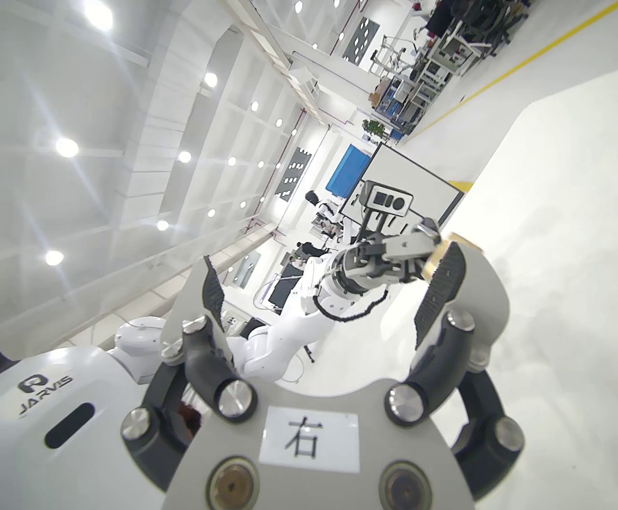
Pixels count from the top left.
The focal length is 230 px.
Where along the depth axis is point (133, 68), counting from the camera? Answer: Approximately 2.41 m
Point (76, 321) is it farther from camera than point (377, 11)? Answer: No
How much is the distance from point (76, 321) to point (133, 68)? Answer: Approximately 3.51 m
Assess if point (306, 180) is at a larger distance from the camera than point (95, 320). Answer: Yes
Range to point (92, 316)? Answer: Approximately 3.35 m
